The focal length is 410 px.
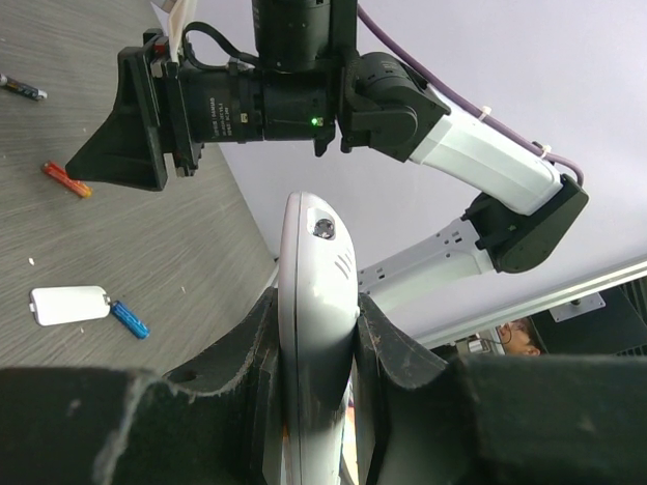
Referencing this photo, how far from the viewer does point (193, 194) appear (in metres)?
0.586

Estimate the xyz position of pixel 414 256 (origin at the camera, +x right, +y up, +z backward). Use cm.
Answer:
(11.4, -1.8, -51.0)

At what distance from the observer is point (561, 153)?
77.6 centimetres

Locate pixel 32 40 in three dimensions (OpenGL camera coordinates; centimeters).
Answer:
(-27.3, 19.0, -38.4)

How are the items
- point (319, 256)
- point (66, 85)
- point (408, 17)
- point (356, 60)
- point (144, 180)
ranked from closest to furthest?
1. point (319, 256)
2. point (356, 60)
3. point (144, 180)
4. point (66, 85)
5. point (408, 17)

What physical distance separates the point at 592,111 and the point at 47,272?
34.66 inches

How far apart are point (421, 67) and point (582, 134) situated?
583 mm

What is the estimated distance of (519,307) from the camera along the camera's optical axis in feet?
2.827

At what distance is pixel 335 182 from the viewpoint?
815mm

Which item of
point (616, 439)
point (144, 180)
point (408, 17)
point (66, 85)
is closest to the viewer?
point (616, 439)

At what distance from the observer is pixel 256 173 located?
81.7 cm

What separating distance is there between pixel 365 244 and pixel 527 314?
1.257ft

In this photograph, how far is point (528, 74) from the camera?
741 millimetres

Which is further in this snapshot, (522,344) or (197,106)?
(522,344)

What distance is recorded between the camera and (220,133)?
314mm

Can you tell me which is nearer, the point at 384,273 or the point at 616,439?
the point at 616,439

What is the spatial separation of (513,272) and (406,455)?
1.554ft

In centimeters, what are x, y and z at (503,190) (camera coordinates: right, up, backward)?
(18.1, 5.3, -40.7)

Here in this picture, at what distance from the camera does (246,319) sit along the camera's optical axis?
11.0 cm

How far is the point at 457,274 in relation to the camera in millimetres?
493

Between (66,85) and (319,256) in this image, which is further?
(66,85)

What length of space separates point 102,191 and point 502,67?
70.0 centimetres

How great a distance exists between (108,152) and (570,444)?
1.127 feet
